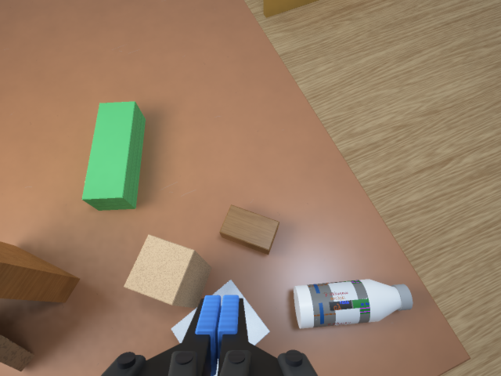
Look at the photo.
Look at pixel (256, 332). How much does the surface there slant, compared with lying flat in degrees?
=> 0 deg
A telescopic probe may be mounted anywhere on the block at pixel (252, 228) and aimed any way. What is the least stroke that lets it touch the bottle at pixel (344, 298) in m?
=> 0.05 meters
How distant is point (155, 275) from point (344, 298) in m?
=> 0.22 meters
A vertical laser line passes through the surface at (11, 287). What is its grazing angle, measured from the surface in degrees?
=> 0 deg
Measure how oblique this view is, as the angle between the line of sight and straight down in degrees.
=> 23 deg
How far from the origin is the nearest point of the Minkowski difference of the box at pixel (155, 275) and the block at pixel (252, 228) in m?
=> 0.04 meters
